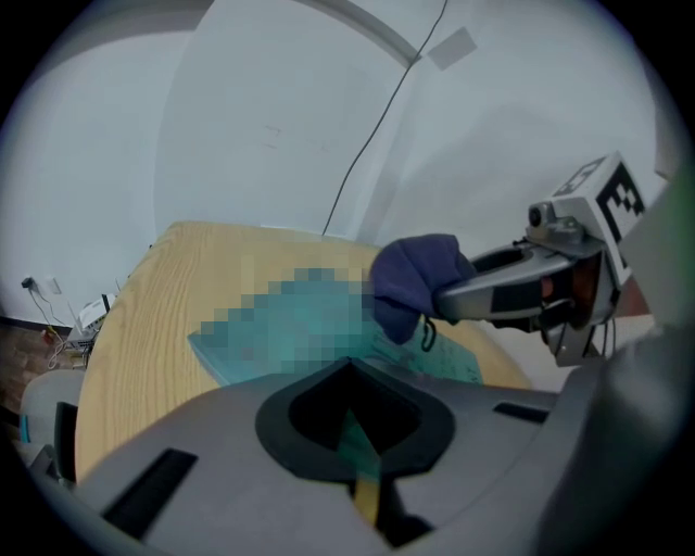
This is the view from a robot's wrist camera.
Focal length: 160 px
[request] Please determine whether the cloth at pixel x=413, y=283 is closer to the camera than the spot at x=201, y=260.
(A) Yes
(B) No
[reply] (A)
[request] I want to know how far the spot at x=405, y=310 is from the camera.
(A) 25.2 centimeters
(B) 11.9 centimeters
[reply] (B)
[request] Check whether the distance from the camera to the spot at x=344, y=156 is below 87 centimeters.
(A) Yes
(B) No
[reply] (A)
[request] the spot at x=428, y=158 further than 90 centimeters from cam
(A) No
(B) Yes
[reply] (A)
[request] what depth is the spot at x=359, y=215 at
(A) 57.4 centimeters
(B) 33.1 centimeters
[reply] (A)
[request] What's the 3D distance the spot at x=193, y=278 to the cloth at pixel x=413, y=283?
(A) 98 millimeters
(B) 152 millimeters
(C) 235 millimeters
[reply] (C)
